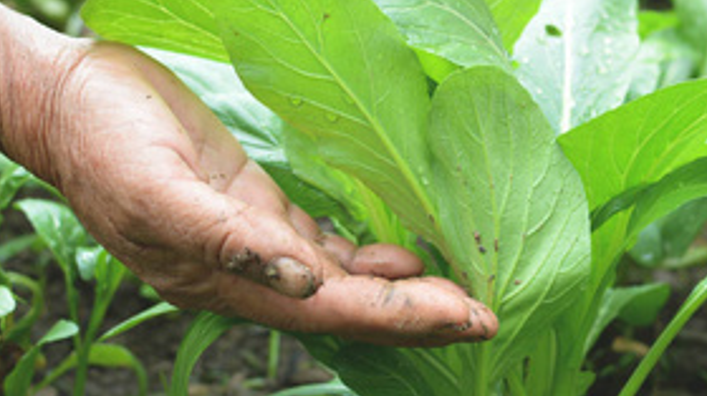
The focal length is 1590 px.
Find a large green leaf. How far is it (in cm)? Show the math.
Pixel: (508, 205)
Opposite edges: (475, 69), (536, 341)
Size in the image = sqrt((536 - 475)^2 + (341 - 69)^2) = 279 px
True size ≈ 9.2 cm
Depth = focal length * true size / size in the image = 1590 * 9.2 / 279 = 52.4 cm
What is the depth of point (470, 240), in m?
0.524
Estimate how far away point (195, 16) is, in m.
0.536
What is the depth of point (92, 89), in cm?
53.1
